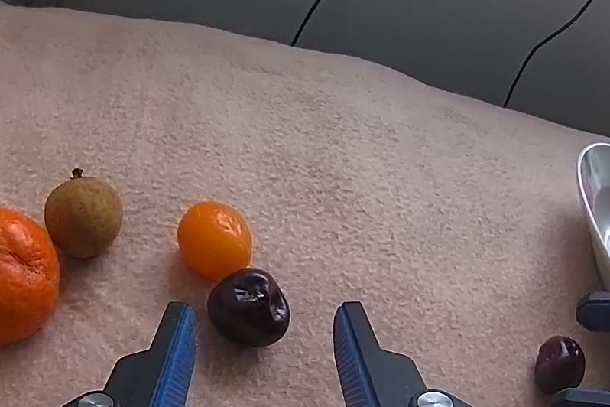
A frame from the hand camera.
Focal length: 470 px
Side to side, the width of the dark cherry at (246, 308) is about 0.9 inches.
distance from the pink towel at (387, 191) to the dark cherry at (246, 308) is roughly 4.0 inches
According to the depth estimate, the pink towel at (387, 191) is 8.2 inches from the camera.
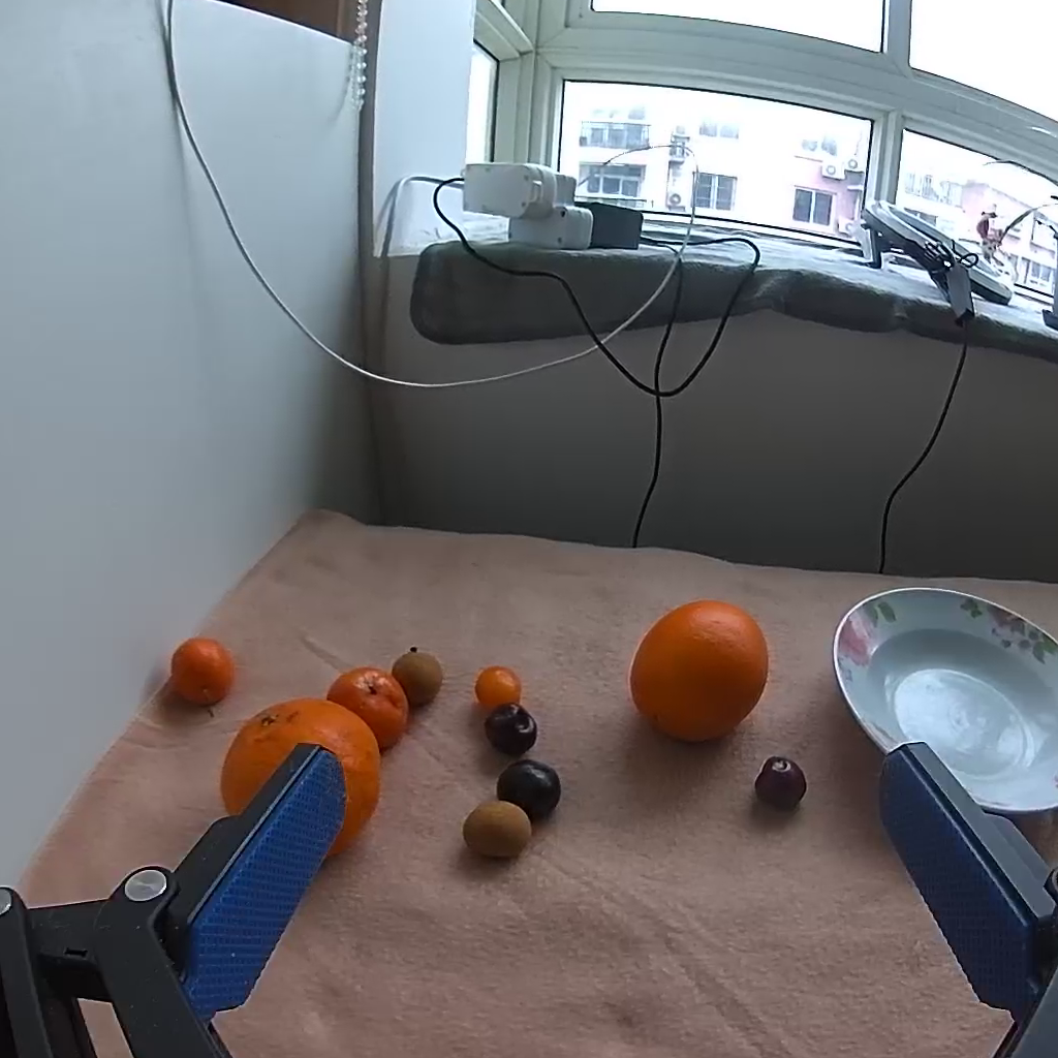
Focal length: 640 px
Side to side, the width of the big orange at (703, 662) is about 2.7 inches.
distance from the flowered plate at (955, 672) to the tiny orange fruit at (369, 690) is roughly 13.2 inches
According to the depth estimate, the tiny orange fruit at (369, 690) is 11.2 inches from the camera.
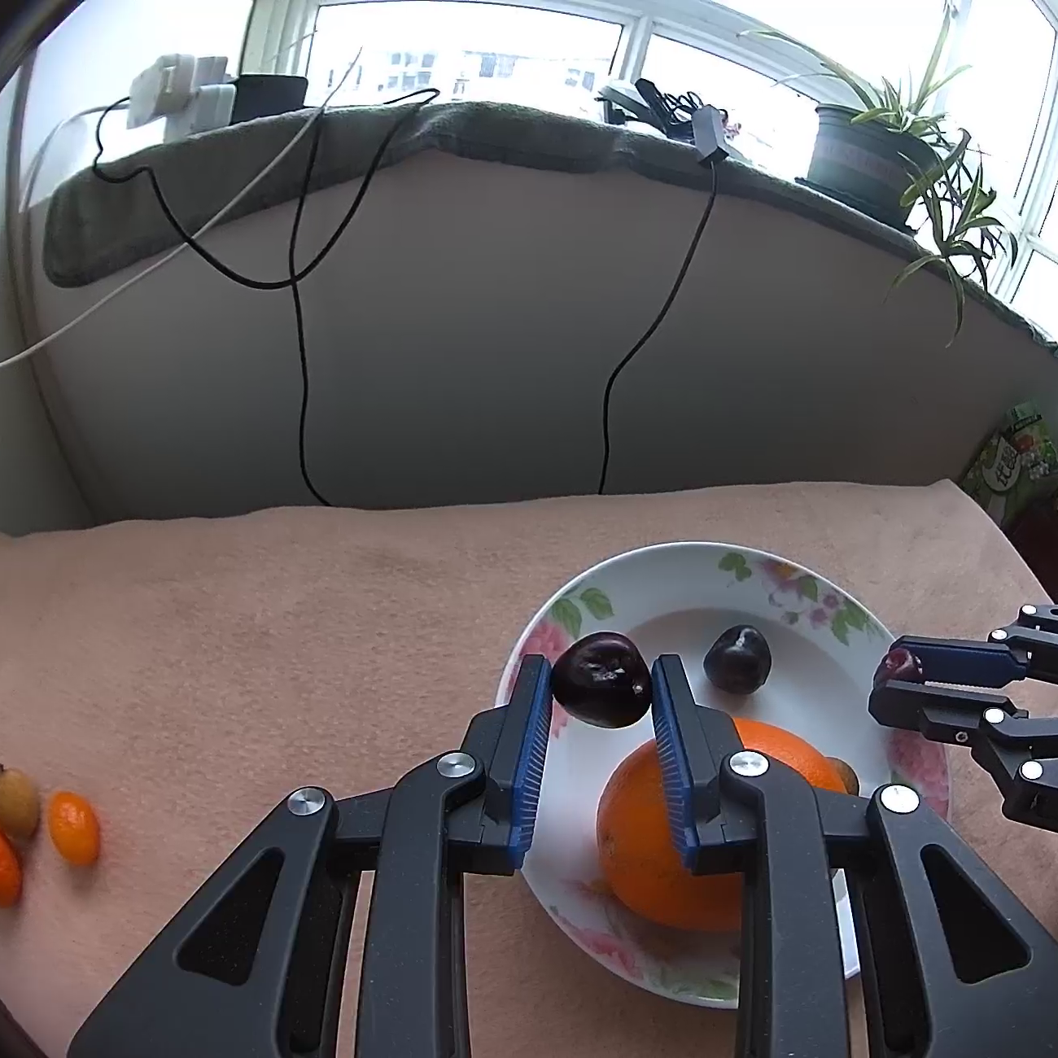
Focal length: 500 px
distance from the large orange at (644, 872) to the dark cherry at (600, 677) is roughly 2.0 inches
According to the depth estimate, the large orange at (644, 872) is 4.0 inches from the camera.
